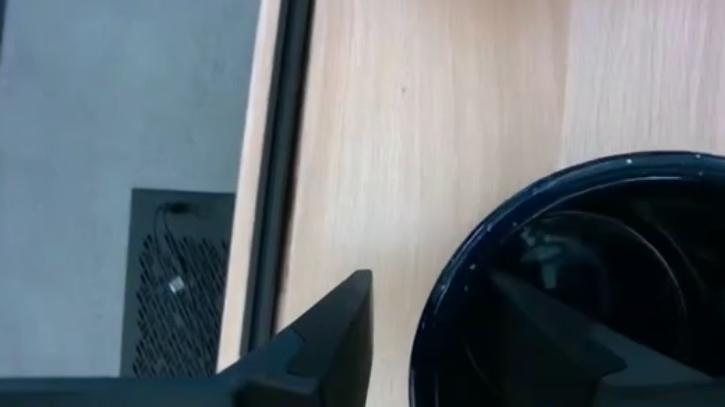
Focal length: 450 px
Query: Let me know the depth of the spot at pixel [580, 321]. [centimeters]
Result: 7.4 centimeters.
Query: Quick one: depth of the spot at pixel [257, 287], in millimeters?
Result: 338 millimeters.
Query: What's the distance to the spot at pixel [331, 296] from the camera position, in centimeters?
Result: 8.8 centimeters.
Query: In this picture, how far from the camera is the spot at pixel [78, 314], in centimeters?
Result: 128.8 centimeters.
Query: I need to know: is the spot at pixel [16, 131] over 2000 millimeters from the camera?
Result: No.
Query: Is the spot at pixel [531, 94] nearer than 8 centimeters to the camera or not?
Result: No.
